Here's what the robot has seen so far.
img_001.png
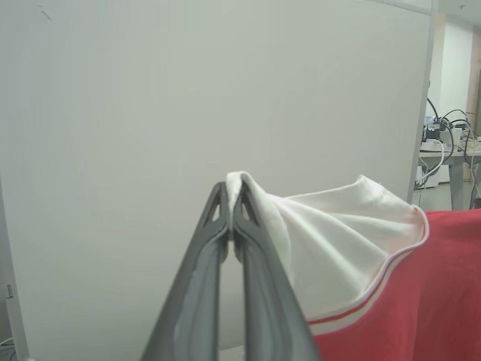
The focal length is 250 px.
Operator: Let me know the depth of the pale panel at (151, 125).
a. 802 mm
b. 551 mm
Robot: b
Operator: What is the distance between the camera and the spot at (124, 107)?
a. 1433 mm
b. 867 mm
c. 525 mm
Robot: c
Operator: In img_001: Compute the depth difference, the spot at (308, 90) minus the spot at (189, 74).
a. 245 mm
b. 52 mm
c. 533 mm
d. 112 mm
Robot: d
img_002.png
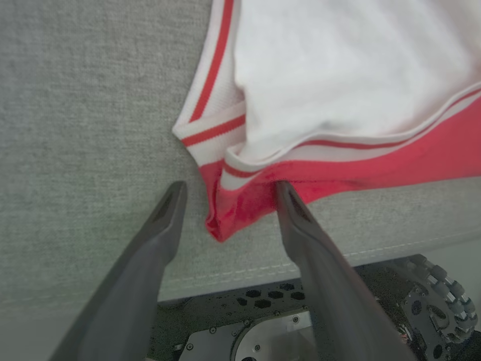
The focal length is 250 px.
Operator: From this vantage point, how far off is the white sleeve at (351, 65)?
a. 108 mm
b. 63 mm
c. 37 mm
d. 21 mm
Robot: a
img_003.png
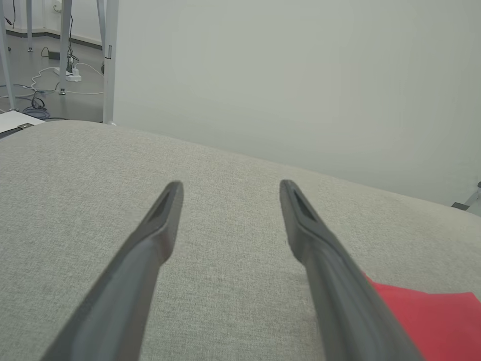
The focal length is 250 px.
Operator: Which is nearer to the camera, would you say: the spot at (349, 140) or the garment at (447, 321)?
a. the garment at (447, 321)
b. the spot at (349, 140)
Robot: a
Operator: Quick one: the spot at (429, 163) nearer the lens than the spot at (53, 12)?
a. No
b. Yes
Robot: b
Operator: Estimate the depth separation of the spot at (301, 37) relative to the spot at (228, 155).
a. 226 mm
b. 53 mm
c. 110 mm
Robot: c
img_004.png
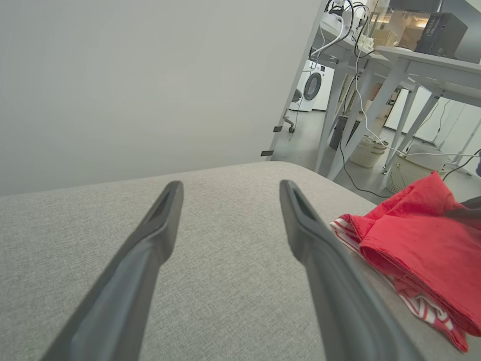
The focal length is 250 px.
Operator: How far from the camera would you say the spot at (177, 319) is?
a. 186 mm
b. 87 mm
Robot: a
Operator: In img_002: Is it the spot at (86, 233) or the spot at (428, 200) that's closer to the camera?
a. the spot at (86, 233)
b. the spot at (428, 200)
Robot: a
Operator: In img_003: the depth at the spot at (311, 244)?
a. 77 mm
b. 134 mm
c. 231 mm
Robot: a
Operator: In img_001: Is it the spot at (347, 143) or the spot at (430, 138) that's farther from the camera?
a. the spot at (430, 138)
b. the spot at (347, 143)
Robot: a
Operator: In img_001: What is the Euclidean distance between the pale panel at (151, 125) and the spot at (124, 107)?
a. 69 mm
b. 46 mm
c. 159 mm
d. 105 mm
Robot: a
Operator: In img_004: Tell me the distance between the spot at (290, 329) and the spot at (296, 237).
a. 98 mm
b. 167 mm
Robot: b
